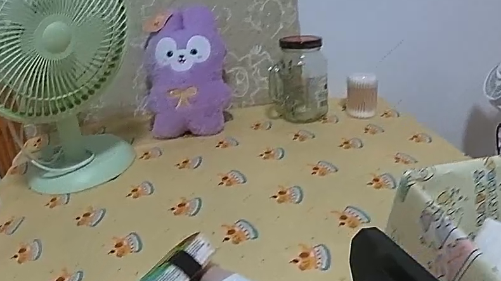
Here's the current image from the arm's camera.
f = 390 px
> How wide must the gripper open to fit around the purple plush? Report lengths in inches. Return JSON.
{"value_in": 4.9}
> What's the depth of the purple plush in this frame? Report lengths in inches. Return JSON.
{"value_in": 24.2}
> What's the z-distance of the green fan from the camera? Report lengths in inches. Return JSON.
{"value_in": 14.6}
